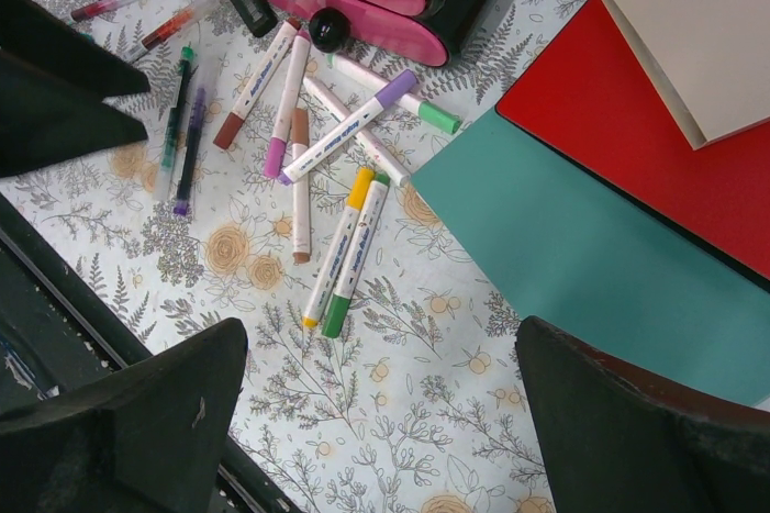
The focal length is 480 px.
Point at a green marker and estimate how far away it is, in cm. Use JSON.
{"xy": [354, 260], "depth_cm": 33.8}
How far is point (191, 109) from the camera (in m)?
0.407
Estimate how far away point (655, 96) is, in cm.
28.4
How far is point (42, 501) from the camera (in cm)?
6.1
